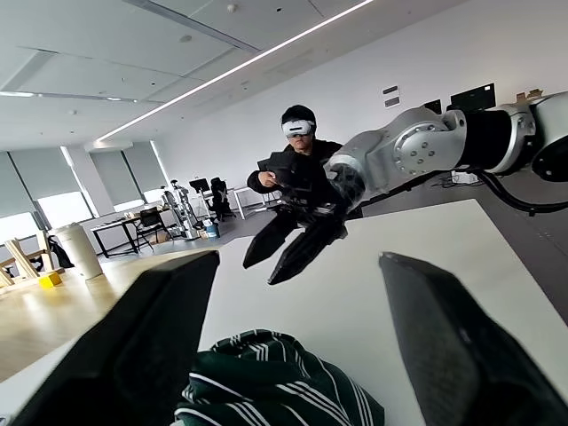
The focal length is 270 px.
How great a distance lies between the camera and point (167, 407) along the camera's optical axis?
0.065 meters

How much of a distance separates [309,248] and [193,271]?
164 mm

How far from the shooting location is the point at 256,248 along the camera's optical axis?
0.282 metres

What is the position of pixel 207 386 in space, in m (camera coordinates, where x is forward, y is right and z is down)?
(0.209, -0.065, 0.121)

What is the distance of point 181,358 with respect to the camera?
0.235 feet

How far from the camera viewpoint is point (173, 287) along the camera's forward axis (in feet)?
0.221

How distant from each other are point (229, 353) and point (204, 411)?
81mm

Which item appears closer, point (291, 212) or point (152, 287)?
point (152, 287)

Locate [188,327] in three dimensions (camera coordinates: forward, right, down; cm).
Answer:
(7.6, -2.9, 2.7)

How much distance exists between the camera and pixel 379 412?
20.2 centimetres

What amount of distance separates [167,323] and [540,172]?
36.0 centimetres

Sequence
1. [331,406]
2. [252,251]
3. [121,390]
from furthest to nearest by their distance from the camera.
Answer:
[252,251], [331,406], [121,390]

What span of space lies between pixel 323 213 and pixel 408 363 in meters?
0.184

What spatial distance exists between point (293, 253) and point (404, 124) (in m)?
0.180

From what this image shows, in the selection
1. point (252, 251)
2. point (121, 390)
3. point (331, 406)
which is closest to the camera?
point (121, 390)

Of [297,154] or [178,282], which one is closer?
[178,282]

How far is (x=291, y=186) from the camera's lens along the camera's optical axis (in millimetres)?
244

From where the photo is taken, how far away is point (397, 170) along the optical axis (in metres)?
0.290

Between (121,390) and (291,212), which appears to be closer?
(121,390)

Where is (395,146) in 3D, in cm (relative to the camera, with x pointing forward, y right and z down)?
(27.8, 10.8, -8.7)

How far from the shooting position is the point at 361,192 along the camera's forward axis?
0.938 ft

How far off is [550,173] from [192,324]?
354mm

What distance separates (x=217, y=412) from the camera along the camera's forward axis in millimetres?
187
